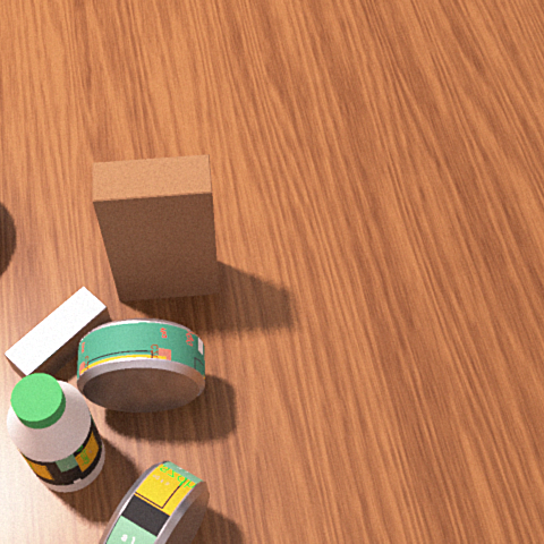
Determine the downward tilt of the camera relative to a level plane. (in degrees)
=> 60
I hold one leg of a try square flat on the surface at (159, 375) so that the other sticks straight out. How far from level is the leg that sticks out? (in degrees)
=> 0
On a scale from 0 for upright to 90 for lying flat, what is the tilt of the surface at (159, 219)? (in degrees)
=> 0
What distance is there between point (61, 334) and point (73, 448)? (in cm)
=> 10.9
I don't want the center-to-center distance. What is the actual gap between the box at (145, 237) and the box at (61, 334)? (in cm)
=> 1.6
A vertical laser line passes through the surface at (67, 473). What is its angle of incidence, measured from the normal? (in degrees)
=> 90
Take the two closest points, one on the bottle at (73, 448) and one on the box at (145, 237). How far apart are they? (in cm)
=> 9.8
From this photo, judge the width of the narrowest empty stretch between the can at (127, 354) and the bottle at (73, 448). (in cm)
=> 0.7
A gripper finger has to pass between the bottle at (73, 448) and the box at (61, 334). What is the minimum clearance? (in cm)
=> 3.1
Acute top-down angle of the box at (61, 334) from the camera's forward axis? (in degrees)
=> 41
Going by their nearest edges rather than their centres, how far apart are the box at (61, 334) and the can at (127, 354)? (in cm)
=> 2.1
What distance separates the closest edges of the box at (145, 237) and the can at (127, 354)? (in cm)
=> 5.6
